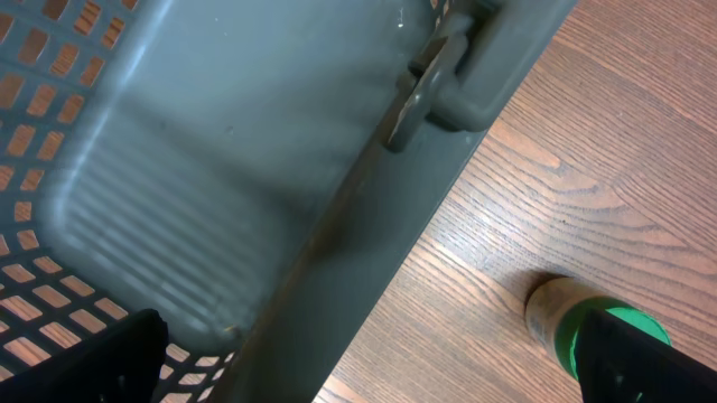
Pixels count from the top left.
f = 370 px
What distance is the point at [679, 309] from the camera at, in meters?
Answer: 0.32 m
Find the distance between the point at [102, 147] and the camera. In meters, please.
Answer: 0.33 m
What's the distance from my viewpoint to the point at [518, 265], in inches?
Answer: 13 in
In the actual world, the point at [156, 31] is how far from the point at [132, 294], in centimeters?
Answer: 24 cm
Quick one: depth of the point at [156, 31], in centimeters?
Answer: 32 cm
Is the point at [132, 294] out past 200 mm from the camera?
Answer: yes
